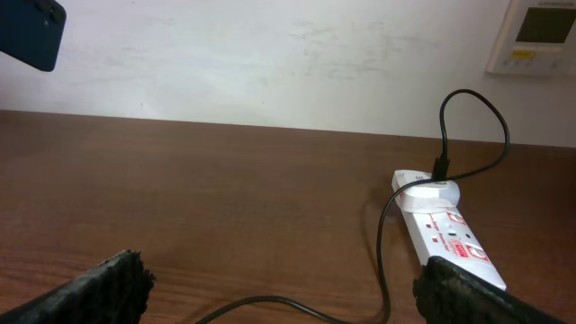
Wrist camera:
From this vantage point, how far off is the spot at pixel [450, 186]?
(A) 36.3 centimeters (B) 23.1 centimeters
A
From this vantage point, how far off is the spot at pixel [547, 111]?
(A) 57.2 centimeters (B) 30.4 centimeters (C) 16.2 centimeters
A
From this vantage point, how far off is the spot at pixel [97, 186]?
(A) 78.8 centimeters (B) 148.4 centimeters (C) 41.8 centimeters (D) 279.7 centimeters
C
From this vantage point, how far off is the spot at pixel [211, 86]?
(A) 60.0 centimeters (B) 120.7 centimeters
A
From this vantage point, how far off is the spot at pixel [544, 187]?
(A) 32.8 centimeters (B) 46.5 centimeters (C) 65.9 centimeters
B
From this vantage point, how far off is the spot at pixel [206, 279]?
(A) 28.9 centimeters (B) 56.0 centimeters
A
